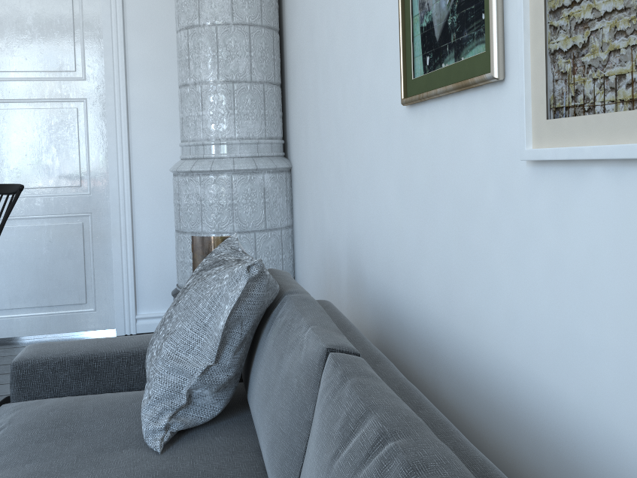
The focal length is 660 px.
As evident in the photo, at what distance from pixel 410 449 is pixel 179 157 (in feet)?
11.7

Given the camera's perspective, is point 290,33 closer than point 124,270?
Yes

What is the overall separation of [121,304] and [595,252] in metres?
3.63

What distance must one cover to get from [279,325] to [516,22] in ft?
2.99

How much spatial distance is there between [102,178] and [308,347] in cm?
315

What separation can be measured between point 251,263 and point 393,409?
0.76 meters

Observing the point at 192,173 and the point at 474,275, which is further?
the point at 192,173

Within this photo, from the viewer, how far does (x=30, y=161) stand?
408 cm

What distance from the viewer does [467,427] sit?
153 centimetres

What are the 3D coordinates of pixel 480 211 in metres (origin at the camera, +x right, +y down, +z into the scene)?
(0.34, -0.06, 1.37)

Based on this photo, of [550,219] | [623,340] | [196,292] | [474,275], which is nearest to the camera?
[623,340]

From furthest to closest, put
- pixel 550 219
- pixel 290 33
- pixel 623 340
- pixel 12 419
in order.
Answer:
pixel 290 33 > pixel 12 419 > pixel 550 219 > pixel 623 340

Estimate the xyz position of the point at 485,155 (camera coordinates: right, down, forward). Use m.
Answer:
(0.34, -0.17, 1.33)

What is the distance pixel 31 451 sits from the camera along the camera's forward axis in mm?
1705

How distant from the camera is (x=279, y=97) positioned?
3.81m

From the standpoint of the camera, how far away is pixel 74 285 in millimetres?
4218

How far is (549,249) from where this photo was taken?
3.67 feet

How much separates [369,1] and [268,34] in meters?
1.71

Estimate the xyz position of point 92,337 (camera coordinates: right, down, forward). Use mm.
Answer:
(-1406, 607, 4219)

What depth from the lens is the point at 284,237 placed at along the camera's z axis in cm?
379

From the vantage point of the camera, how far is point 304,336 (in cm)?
147

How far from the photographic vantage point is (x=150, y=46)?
408 cm
